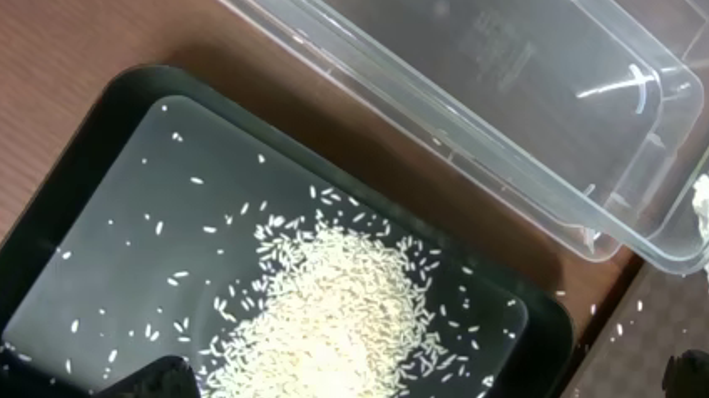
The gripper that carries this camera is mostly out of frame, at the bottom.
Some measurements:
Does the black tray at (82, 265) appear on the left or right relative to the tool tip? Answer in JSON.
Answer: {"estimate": "left"}
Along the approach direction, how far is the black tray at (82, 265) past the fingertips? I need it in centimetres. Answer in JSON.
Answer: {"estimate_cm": 15.9}
